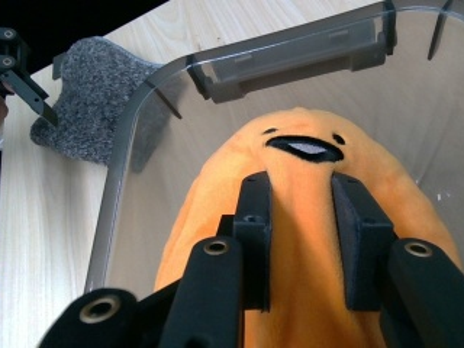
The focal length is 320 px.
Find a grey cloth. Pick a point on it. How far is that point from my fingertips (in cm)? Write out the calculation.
Where the fingertips would meet: at (293, 192), depth ~ 11.2 cm
Grey cloth: at (105, 73), depth ~ 31.4 cm
Forward = object depth - fingertip depth = 31.4 - 11.2 = 20.2 cm
Right of the fingertips ~ -17.2 cm
Down from the fingertips ~ -10.7 cm
Straight-line distance = sqrt(forward**2 + right**2 + down**2) = sqrt(20.2**2 + (-17.2)**2 + (-10.7)**2) = 28.6 cm
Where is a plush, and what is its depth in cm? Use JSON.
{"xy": [299, 142], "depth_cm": 11.6}
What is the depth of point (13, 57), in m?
0.224
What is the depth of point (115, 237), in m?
0.119
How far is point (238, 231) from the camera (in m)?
0.073
